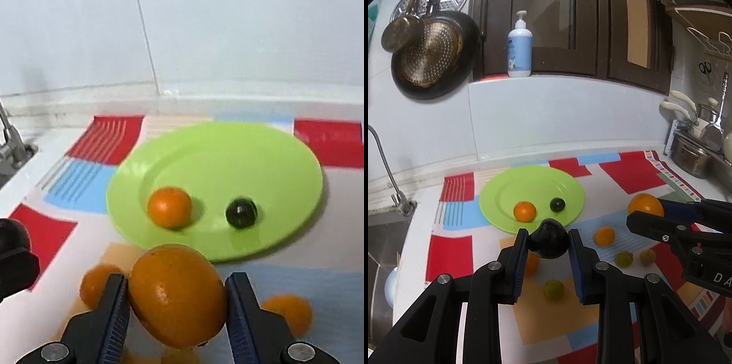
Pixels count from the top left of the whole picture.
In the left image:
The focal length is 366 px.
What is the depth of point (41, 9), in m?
0.467
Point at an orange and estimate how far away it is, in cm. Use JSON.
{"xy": [178, 294], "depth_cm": 10.1}
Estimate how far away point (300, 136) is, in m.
0.413
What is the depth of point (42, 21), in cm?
48.1
